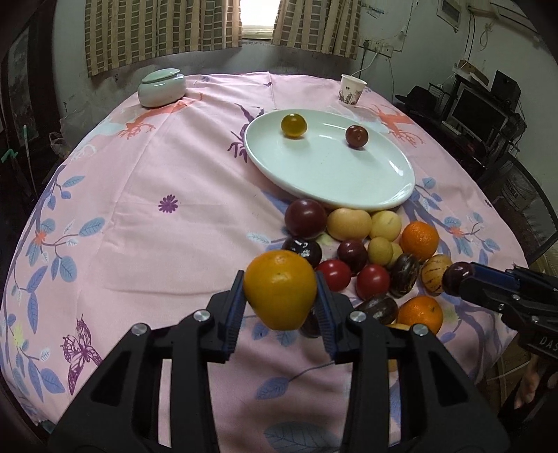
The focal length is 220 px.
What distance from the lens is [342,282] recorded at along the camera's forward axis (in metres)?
0.167

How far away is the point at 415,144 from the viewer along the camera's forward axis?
39.8 centimetres

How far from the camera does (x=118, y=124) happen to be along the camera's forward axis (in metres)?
0.360

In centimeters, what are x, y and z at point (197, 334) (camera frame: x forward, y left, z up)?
(6.6, 3.0, -4.2)

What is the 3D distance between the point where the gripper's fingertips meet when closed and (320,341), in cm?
7.2

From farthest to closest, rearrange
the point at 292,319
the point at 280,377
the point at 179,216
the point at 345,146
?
the point at 345,146, the point at 179,216, the point at 280,377, the point at 292,319

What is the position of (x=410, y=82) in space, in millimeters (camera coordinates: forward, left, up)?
(1055, -923, 970)

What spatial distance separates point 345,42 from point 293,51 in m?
0.295

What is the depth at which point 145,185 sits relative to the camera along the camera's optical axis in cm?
24.2

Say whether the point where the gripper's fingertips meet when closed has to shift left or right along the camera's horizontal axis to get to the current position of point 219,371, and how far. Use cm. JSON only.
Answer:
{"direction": "left", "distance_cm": 4.4}

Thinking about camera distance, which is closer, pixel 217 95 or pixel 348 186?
pixel 348 186

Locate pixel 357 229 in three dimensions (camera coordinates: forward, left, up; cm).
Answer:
(19.6, -7.6, -0.8)

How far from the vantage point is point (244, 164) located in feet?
0.923

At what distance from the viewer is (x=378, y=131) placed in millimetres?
415

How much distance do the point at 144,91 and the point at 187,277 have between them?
50.4 cm

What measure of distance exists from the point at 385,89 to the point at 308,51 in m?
0.580

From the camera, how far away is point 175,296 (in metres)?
0.161

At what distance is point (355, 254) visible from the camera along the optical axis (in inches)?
7.13

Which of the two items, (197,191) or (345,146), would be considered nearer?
(197,191)

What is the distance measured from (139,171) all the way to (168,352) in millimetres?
282

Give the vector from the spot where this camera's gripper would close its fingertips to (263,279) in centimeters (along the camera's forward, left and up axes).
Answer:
(-3.5, 0.7, 0.8)

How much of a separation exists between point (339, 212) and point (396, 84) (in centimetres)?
147.5

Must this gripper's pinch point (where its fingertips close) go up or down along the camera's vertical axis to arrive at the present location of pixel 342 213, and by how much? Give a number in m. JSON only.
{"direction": "up", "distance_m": 0.042}

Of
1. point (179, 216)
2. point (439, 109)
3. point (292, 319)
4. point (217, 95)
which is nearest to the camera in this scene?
point (292, 319)

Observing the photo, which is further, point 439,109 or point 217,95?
point 439,109

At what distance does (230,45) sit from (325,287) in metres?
1.196

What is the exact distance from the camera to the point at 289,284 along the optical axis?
0.307 feet
